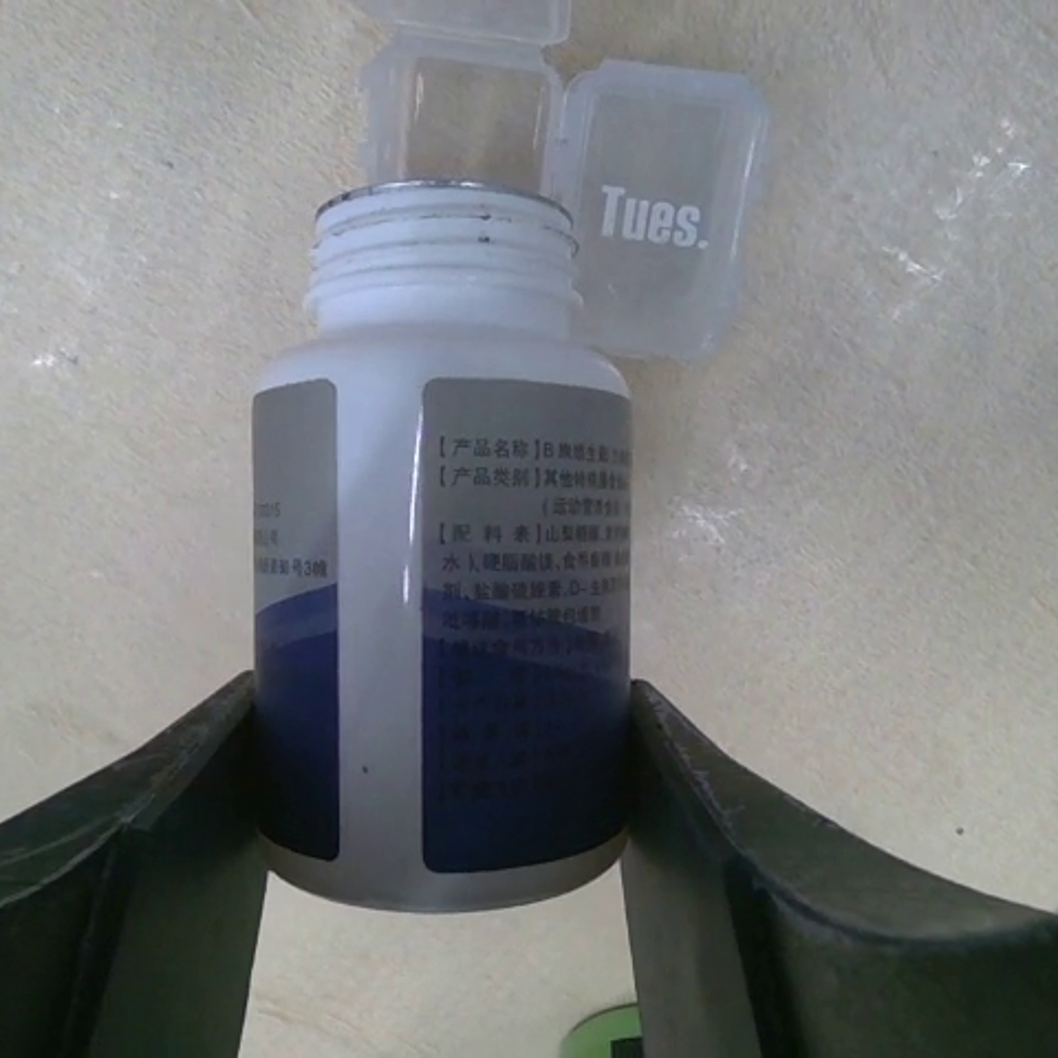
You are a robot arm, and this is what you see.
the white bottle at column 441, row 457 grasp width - 0.04 m.
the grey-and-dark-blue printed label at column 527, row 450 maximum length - 0.05 m.
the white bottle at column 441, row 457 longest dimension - 0.08 m.
